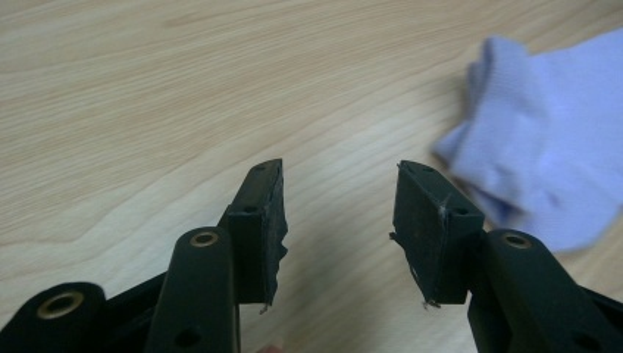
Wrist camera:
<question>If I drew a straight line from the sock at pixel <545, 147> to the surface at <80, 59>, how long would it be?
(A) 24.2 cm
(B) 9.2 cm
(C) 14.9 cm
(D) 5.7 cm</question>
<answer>(A) 24.2 cm</answer>
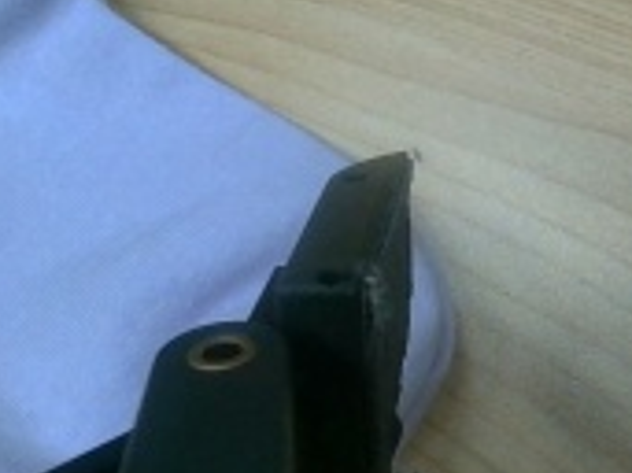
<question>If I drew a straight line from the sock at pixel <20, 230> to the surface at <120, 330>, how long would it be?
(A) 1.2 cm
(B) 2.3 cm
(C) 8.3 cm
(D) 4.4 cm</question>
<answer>(D) 4.4 cm</answer>
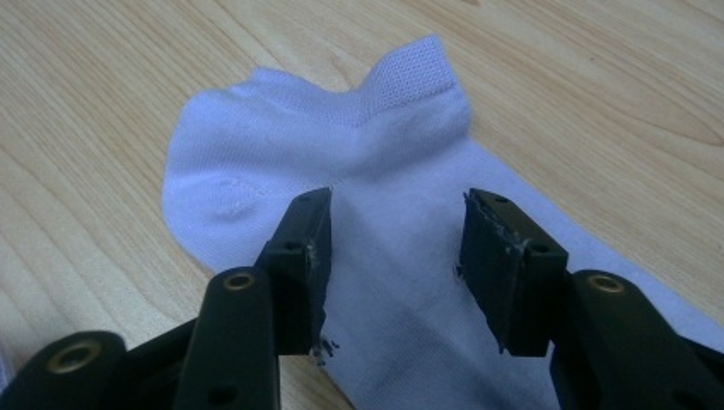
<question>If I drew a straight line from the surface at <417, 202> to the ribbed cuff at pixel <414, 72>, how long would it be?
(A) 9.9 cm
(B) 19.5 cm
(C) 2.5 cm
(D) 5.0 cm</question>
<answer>(D) 5.0 cm</answer>
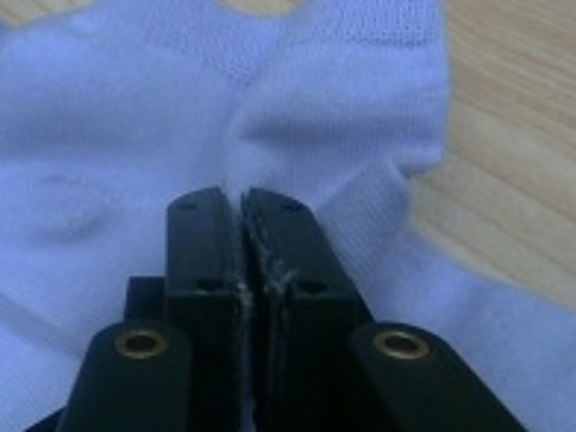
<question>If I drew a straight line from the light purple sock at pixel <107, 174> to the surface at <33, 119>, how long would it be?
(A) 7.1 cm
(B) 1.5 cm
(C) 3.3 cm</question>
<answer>(B) 1.5 cm</answer>
